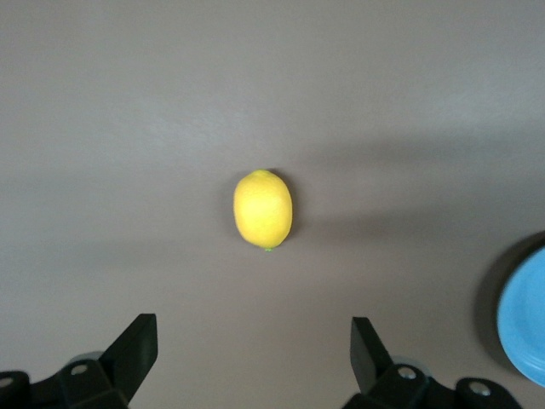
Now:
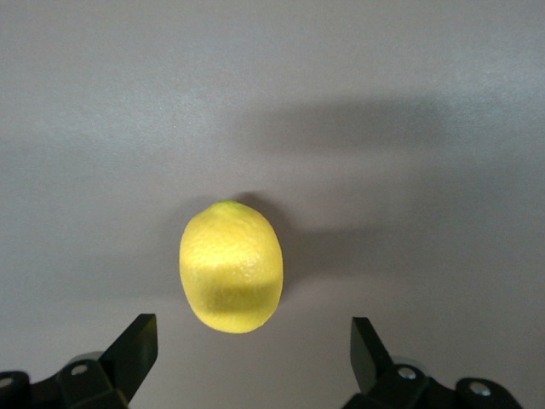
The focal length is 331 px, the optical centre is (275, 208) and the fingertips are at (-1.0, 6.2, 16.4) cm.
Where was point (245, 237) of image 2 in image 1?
[271, 186]
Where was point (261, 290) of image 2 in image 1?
[279, 218]
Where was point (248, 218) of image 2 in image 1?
[273, 177]
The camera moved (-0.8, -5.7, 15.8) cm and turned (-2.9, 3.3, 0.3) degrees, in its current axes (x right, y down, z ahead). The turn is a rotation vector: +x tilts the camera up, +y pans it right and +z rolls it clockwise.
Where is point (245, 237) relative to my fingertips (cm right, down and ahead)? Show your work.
Same point in image 1: (271, 186)
Lens distortion: small
Corrected for the turn = (271, 186) rotated by (2.9, -3.3, -0.3) degrees = (252, 169)
Shift in y = 169 − 237 = -68 px
Pixels from centre = 169 − 208 = -39 px
Depth = (focal length × move down − pixels from centre × move ahead) / shift = (331 × (-5.7) − (-39) × 15.8) / (-68) = (-1886.7 − (-616.2)) / (-68) = -1270.5 / (-68) = 18.7 cm
Right of the camera = (x − centre x) × depth / focal length = (245 − 275) × 18.7 / 331 = -1.7 cm
Down from the camera = (y − centre y) × depth / focal length = (237 − 208) × 18.7 / 331 = 1.6 cm
Offset = (right, down, depth) − fingertips = (-1.7, 1.6, 18.7) − (-1.0, 6.2, 16.4) = (-0.7, -4.6, 2.3) cm
If I closed now, would that point be between the fingertips? no
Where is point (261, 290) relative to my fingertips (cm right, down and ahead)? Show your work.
Same point in image 1: (279, 218)
Lens distortion: small
Corrected for the turn = (279, 218) rotated by (2.9, -3.3, -0.3) degrees = (260, 201)
Shift in y = 201 − 290 = -89 px
Pixels from centre = 201 − 208 = -7 px
Depth = (focal length × move down − pixels from centre × move ahead) / shift = (331 × (-5.7) − (-7) × 15.8) / (-89) = (-1886.7 − (-110.6)) / (-89) = -1776.1 / (-89) = 20.0 cm
Right of the camera = (x − centre x) × depth / focal length = (261 − 275) × 20.0 / 331 = -0.8 cm
Down from the camera = (y − centre y) × depth / focal length = (290 − 208) × 20.0 / 331 = 5.0 cm
Offset = (right, down, depth) − fingertips = (-0.8, 5.0, 20.0) − (-1.0, 6.2, 16.4) = (0.2, -1.2, 3.6) cm
If I closed now, would that point be between the fingertips? no
